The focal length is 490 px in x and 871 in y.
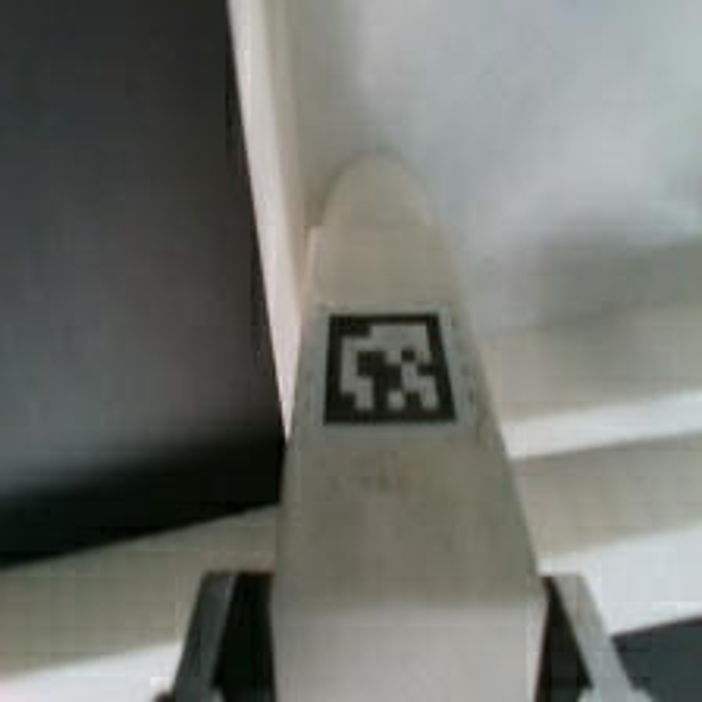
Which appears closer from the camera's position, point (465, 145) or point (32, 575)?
point (465, 145)

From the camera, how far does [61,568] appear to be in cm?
17.4

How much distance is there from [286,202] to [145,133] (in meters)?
0.048

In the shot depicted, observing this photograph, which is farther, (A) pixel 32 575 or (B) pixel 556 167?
(A) pixel 32 575

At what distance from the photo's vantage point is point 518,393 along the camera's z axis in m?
0.136

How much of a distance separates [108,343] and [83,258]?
0.65 inches

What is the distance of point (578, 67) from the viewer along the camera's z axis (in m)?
0.128

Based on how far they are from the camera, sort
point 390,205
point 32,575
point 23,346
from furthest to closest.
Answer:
point 32,575
point 23,346
point 390,205

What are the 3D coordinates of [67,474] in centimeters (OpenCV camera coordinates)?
(-9.8, 2.5, 16.8)

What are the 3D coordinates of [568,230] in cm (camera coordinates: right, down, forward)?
(6.0, -1.8, 14.1)

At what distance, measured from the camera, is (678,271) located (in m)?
0.143

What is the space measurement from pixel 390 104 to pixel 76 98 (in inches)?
3.29

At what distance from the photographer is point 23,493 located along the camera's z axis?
170 mm

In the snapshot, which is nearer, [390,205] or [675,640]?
[390,205]

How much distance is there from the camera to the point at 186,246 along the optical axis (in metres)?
0.144

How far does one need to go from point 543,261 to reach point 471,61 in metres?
0.040

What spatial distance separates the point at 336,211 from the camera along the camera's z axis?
132 mm

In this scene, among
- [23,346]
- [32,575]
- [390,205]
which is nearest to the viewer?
[390,205]

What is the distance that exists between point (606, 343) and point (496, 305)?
30 millimetres

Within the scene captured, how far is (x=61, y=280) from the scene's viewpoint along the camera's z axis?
0.148m

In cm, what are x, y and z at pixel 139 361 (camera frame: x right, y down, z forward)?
(-6.8, 0.3, 15.6)

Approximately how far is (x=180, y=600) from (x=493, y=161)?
4.83 inches

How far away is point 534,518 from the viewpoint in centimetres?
14.2
